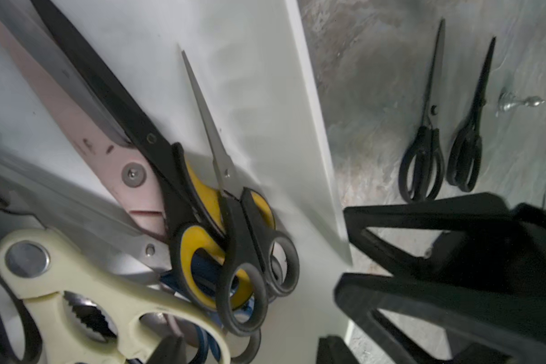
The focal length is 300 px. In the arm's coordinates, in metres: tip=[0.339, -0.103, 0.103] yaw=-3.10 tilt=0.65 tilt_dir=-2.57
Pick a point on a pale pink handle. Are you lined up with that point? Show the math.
Pale pink handle: at (108, 157)
Where the gripper would land if lowered straight down: (177, 267)
Error right in the picture ≈ -0.026 m
Error up in the picture ≈ 0.051 m
Picture right, in the arm's axes = (cos(yaw), sin(yaw)) = (cos(-3.10), sin(-3.10)) = (-0.999, -0.042)
Picture up, in the arm's axes = (-sin(yaw), cos(yaw)) = (0.042, -0.999)
Move = error right * picture right + error up * picture up = -0.026 * (-0.999, -0.042) + 0.051 * (0.042, -0.999) = (0.028, -0.050) m
New position = tip + move = (0.339, -0.103) + (0.028, -0.050) = (0.367, -0.153) m
Distance to move = sqrt(0.028^2 + (-0.050)^2) = 0.057 m
Lined up (within 0.02 m)? 0.057 >= 0.02, so no
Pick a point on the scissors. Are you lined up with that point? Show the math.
Scissors: at (422, 154)
Where the gripper would land if lowered straight down: (177, 267)
Error right in the picture ≈ 0.261 m
Error up in the picture ≈ 0.037 m
Picture right, in the arm's axes = (cos(yaw), sin(yaw)) = (cos(-3.10), sin(-3.10)) = (-0.999, -0.042)
Picture up, in the arm's axes = (-sin(yaw), cos(yaw)) = (0.042, -0.999)
Move = error right * picture right + error up * picture up = 0.261 * (-0.999, -0.042) + 0.037 * (0.042, -0.999) = (-0.259, -0.048) m
New position = tip + move = (0.339, -0.103) + (-0.259, -0.048) = (0.080, -0.151) m
Distance to move = sqrt((-0.259)^2 + (-0.048)^2) = 0.263 m
Lined up (within 0.02 m)? 0.263 >= 0.02, so no
